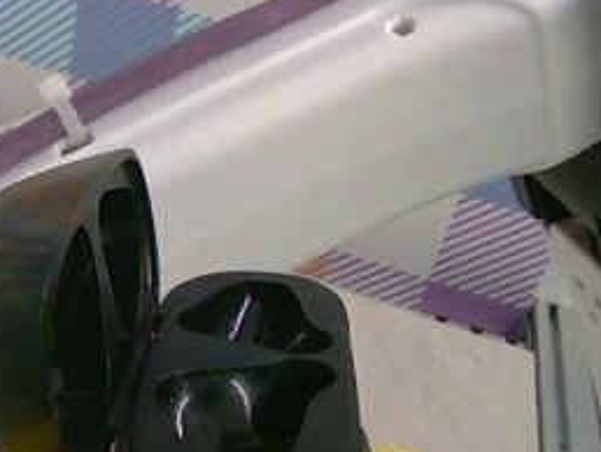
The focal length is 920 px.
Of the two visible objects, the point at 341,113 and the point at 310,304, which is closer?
the point at 310,304

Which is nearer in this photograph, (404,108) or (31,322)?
(31,322)

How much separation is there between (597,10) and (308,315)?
142 millimetres

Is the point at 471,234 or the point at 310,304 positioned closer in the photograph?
the point at 310,304

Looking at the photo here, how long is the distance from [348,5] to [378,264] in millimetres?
616

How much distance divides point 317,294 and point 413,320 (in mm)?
651

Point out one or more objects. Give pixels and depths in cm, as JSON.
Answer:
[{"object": "charging case", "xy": [241, 420], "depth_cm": 8.0}]

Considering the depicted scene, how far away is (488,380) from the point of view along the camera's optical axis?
699 millimetres

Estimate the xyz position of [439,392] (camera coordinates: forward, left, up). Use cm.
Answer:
(67.5, -9.8, -11.9)

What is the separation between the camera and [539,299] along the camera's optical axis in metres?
0.806

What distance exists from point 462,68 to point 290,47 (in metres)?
0.039

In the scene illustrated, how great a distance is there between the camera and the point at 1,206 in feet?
0.258

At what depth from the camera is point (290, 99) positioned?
19.8cm

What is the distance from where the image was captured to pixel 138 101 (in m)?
0.205

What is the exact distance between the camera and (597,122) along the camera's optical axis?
22.5cm

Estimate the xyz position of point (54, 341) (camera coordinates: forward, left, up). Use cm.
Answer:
(6.8, 1.8, -0.9)

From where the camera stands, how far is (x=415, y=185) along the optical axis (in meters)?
0.221

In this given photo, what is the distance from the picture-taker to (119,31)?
0.757 metres
